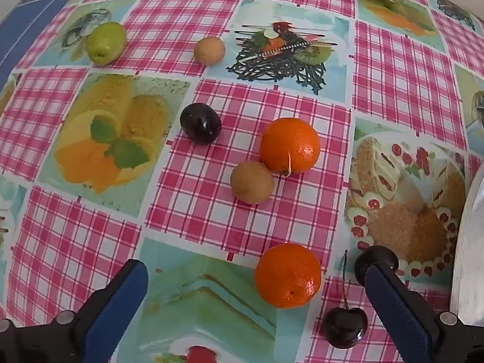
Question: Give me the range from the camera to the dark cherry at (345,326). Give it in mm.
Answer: 125

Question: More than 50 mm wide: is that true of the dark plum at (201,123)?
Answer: no

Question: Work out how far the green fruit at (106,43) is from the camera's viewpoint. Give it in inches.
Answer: 6.9

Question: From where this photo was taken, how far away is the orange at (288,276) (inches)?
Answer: 4.9

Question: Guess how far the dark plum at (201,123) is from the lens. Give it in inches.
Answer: 6.2

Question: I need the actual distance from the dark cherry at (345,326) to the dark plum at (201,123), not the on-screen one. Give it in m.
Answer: 0.148

